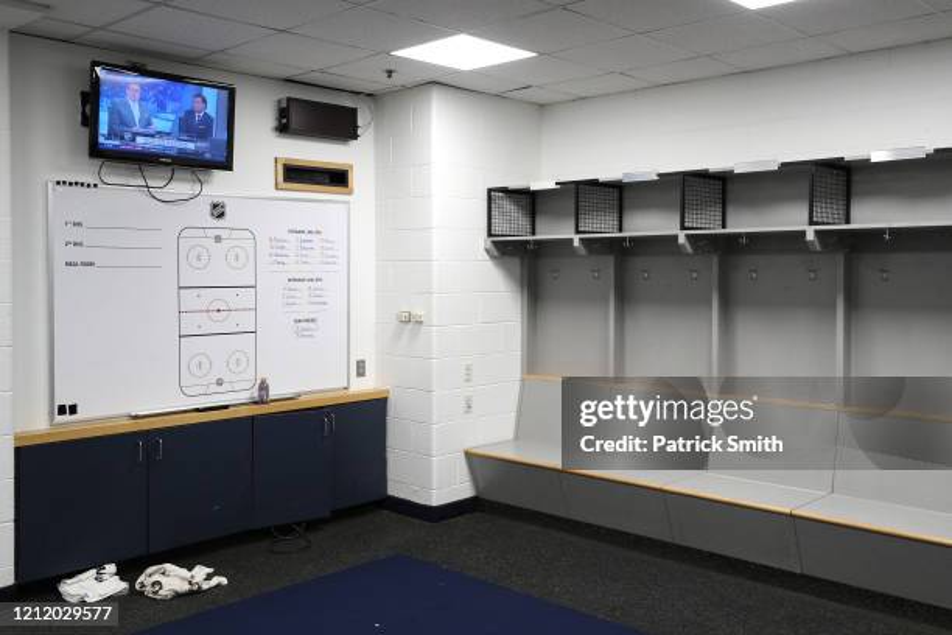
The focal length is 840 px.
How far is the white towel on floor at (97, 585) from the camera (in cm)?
410.5
